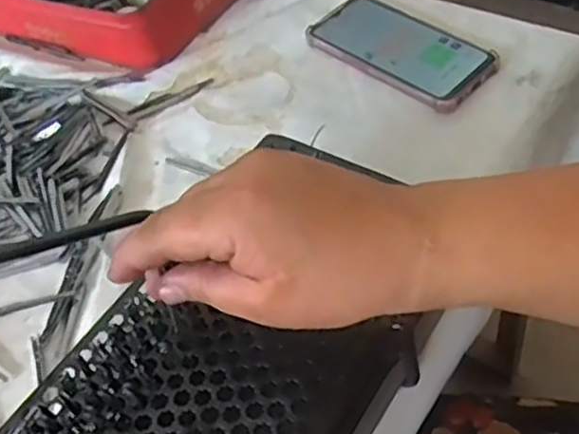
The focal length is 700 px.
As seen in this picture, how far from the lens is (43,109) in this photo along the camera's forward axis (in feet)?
2.047

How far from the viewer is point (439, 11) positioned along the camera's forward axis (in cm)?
63.4

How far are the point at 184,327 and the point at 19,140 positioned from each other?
0.286 meters

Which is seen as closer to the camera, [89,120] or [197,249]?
[197,249]

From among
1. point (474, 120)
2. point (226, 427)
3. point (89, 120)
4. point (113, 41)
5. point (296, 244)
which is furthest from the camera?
point (113, 41)

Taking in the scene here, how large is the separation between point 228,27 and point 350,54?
13.8 cm

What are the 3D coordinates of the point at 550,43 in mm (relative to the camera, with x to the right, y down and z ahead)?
(228, -151, 588)

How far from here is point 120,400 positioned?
35.0cm

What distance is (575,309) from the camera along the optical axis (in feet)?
0.996

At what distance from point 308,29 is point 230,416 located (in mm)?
404

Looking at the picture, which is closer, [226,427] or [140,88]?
[226,427]

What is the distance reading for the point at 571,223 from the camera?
28.7cm

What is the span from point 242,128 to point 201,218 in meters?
0.303

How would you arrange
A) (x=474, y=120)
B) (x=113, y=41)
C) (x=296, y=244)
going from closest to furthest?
(x=296, y=244) < (x=474, y=120) < (x=113, y=41)

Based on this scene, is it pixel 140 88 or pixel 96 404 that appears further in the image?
pixel 140 88

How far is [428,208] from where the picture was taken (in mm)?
299

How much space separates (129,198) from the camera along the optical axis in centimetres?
54.6

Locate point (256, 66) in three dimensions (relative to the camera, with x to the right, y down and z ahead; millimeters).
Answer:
(-28, -135, 635)

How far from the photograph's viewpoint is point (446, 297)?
0.978ft

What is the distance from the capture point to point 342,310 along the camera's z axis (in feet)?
0.959

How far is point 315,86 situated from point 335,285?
0.347 metres

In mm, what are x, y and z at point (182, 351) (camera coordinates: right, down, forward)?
(-53, 68, 362)

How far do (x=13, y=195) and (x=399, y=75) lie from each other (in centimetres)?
31.3
